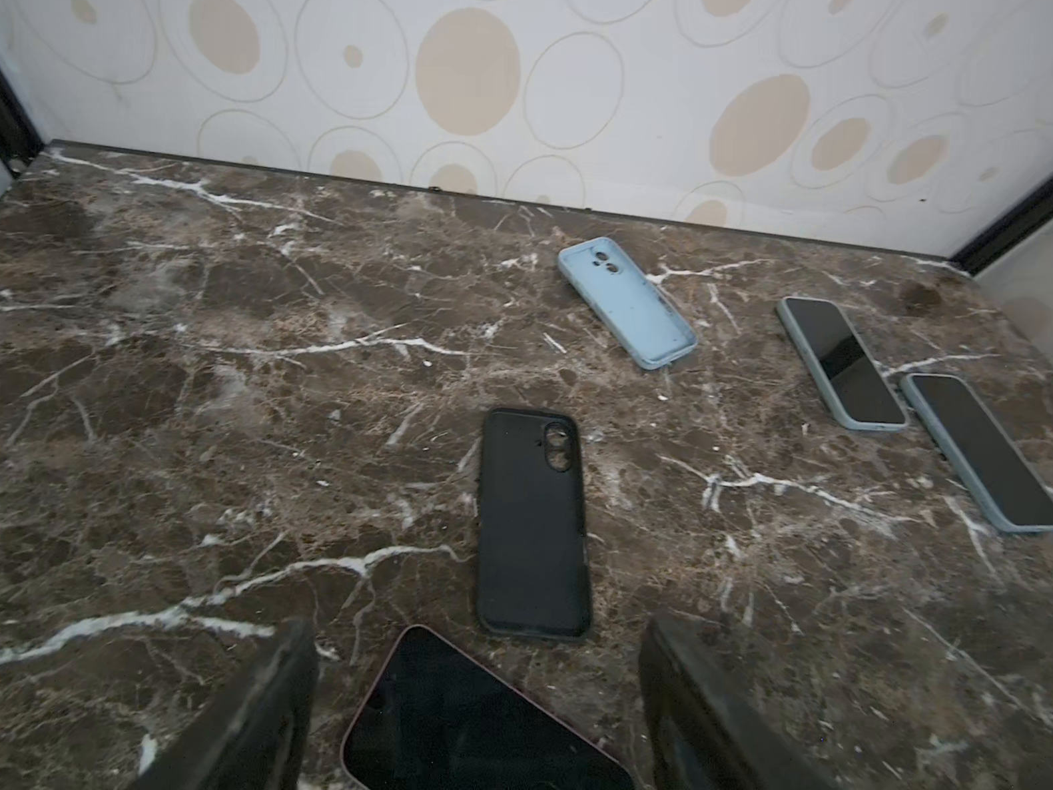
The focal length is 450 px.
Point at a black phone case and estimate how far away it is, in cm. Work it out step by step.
Location: (533, 524)
Edge pixels: (533, 409), (533, 637)
Size in pixels = 637 - 409 = 228 px
Real size ≈ 14.9 cm
Distance from the camera = focal length * real size / size in pixels = 450 * 14.9 / 228 = 29.4 cm
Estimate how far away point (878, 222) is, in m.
0.612
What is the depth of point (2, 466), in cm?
26.9
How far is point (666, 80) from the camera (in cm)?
46.0
